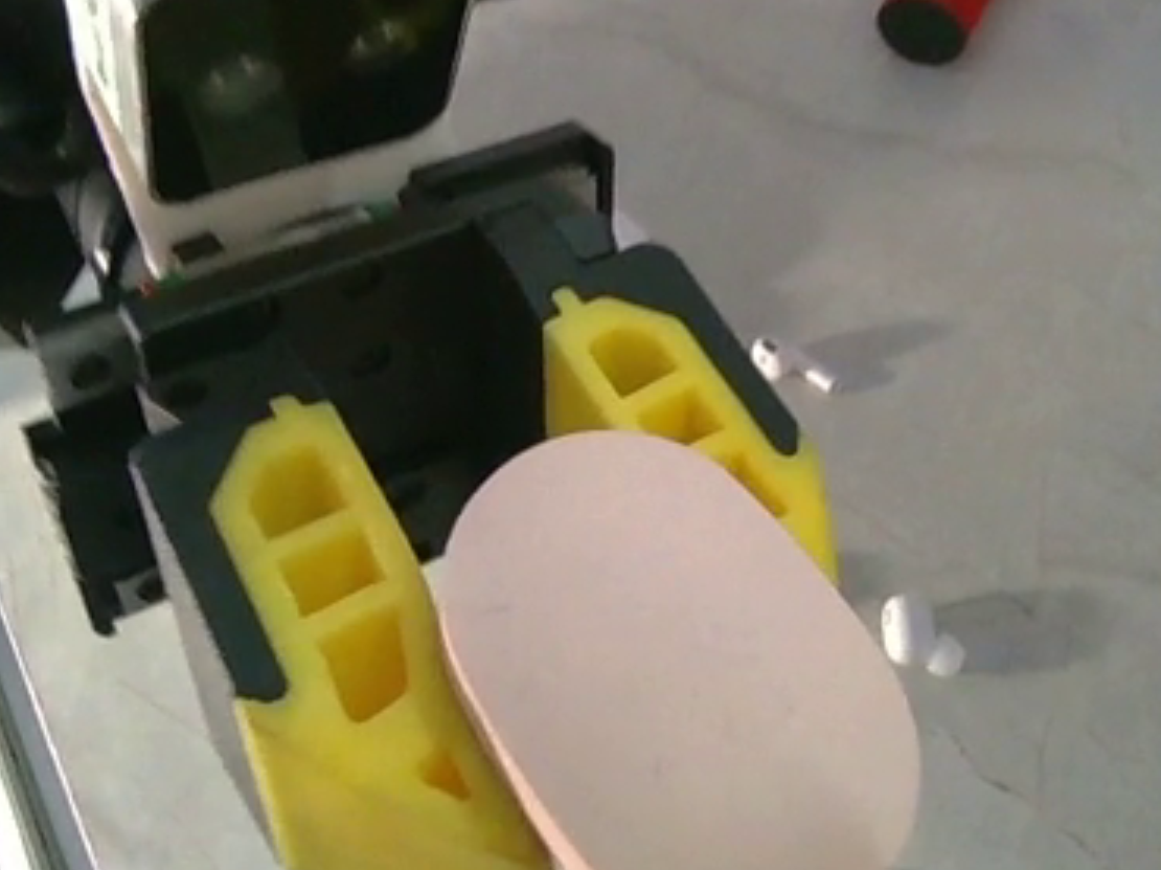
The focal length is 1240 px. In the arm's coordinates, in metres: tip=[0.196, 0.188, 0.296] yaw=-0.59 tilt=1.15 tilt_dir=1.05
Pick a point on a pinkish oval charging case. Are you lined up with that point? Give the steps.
Pinkish oval charging case: pixel (673, 689)
Where the gripper would land if lowered vertically: (630, 856)
Offset right in the image: about 0.005 m
Offset up in the image: about 0.016 m
Image right, in the arm's axes = (cos(yaw), sin(yaw)) = (cos(-0.59), sin(-0.59)) = (0.831, -0.556)
Image up, in the arm's axes = (-sin(yaw), cos(yaw)) = (0.556, 0.831)
Move = offset right * image right + offset up * image up = 0.005 * (0.831, -0.556) + 0.016 * (0.556, 0.831) = (0.013, 0.011) m
Target = tip + move = (0.196, 0.188) + (0.013, 0.011) = (0.209, 0.199) m
Length of the move = sqrt(0.013^2 + 0.011^2) = 0.017 m
Lined up (within 0.02 m)? 0.017 < 0.02, so yes
